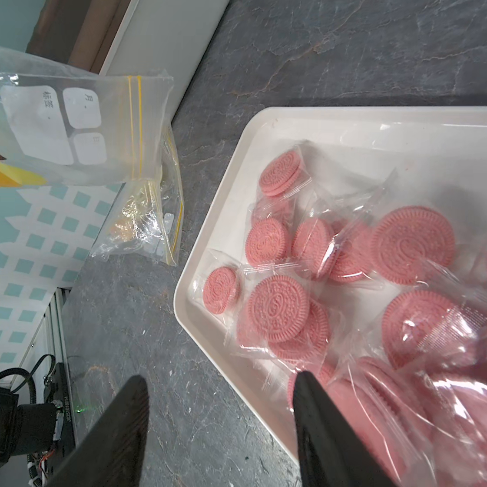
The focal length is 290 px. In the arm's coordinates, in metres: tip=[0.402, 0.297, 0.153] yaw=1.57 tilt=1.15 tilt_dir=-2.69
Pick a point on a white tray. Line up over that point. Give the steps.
White tray: pixel (213, 214)
Spot straight below the gripper: (370, 401)
Gap right in the picture ≈ -0.122 m
Gap up in the picture ≈ 0.170 m
Picture right, in the arm's axes = (cos(yaw), sin(yaw)) = (cos(1.57), sin(1.57)) = (0.001, 1.000)
Picture up, in the arm's axes = (-sin(yaw), cos(yaw)) = (-1.000, 0.001)
Move = gap right × picture right + gap up × picture up = -0.122 × (0.001, 1.000) + 0.170 × (-1.000, 0.001) = (-0.170, -0.122) m
Goal = tip + move = (0.402, 0.297) + (-0.170, -0.122) = (0.232, 0.175) m
Distance to move = √((-0.170)² + (-0.122)²) = 0.209 m
Lined up before the move (within 0.02 m)? 0.209 ≥ 0.02, so no
